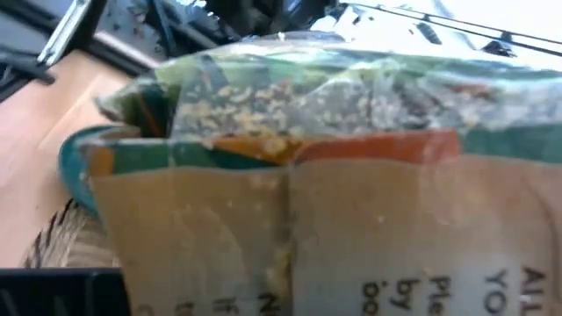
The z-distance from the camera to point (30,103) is 37.2cm.
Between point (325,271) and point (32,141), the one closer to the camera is point (325,271).
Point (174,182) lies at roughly 4.9cm from the camera.
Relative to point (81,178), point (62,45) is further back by 18.8cm.
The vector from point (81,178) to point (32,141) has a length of 9.8cm.
